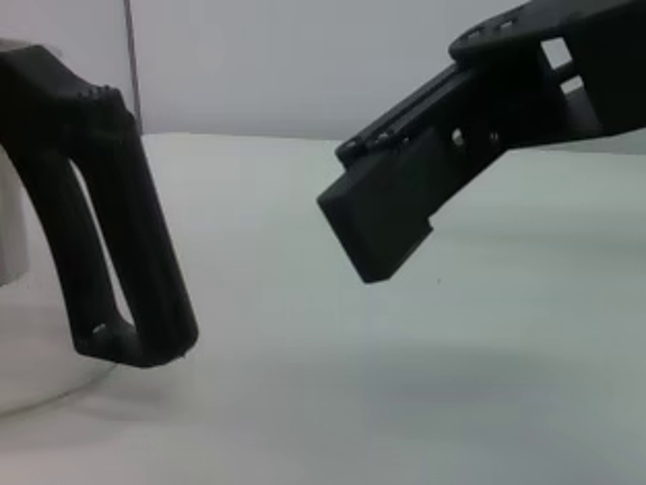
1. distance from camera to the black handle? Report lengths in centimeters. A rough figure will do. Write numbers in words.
Thirty-nine centimetres
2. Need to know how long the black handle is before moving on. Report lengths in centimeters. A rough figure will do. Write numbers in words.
Eleven centimetres
